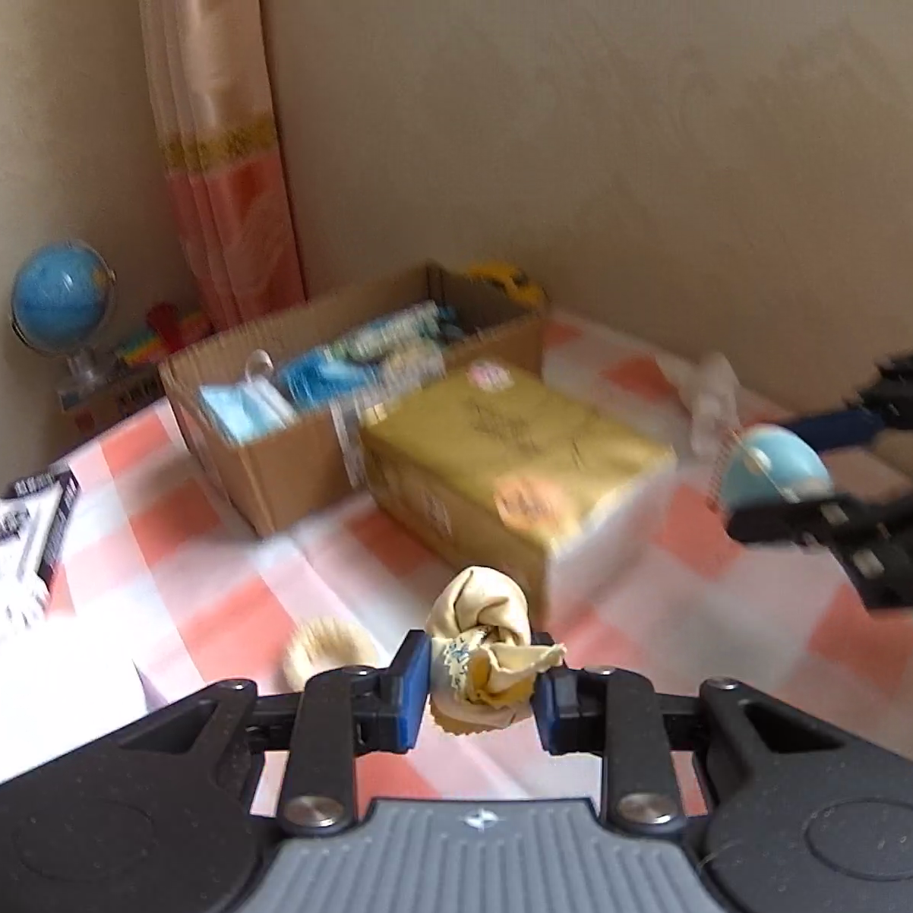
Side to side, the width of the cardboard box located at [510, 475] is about 142 mm.
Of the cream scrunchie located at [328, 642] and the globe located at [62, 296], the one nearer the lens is the cream scrunchie.
